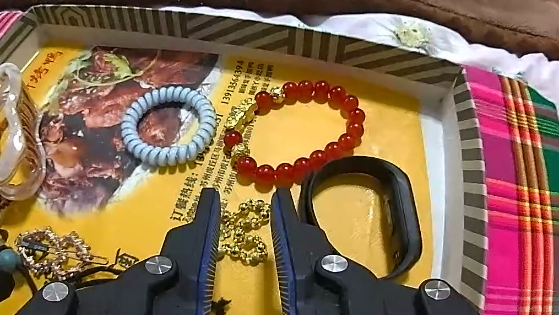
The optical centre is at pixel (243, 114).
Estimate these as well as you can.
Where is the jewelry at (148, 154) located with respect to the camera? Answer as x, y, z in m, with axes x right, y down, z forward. [-0.049, 0.020, 0.171]
